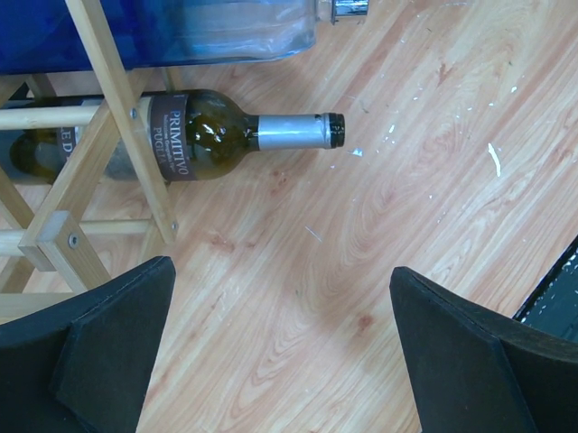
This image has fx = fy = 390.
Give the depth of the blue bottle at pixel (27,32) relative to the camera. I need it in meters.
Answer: 0.252 meters
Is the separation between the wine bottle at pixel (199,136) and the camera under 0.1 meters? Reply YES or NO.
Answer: NO
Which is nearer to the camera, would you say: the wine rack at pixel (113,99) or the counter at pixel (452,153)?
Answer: The wine rack
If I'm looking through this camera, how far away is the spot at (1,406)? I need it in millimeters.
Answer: 60 millimeters
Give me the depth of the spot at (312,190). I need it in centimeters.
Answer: 40.0 centimeters
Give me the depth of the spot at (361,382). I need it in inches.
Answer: 15.8 inches
